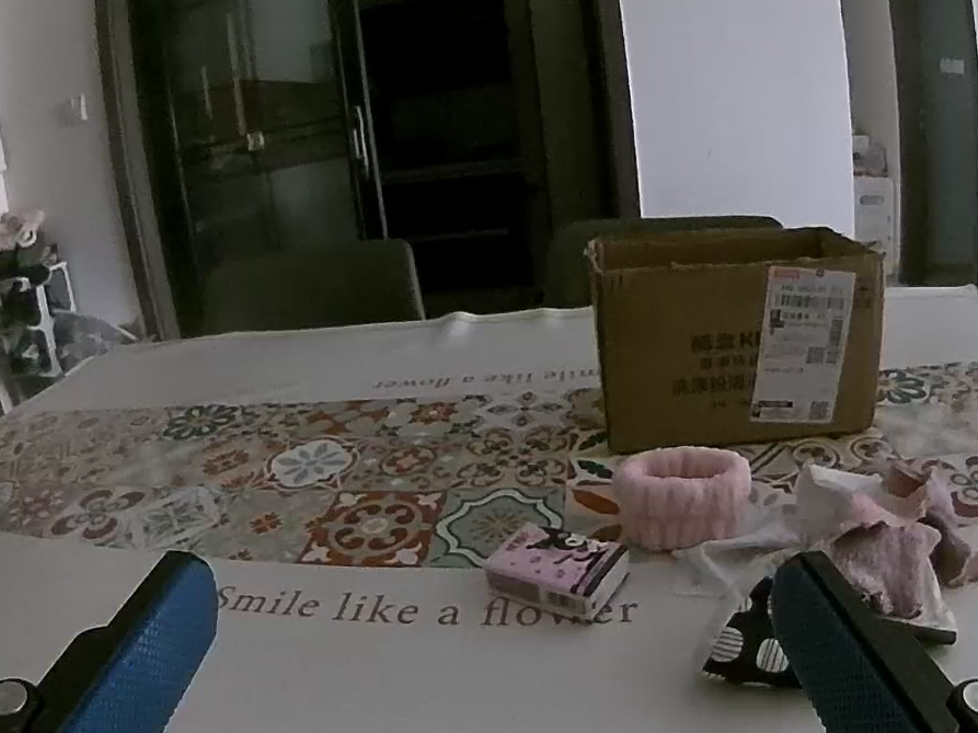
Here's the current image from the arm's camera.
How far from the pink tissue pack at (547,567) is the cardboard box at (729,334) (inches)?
~9.2 inches

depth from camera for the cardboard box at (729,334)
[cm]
~48.9 centimeters

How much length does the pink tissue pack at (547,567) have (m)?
~0.078 meters

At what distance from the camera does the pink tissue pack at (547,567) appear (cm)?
~37.2 centimeters

